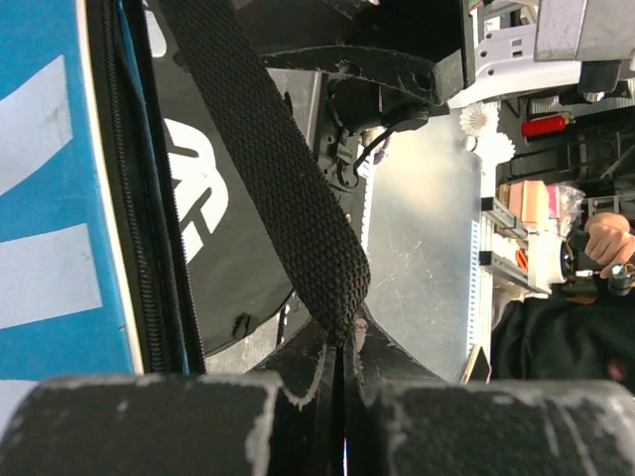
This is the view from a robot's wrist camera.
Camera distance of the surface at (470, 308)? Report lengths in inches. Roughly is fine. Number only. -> 31
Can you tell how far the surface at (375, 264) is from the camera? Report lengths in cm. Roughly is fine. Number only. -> 57
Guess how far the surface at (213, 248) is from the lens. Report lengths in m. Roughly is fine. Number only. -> 0.34
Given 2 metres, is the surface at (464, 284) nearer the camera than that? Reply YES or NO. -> YES
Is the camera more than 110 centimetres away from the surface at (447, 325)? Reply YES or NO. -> NO
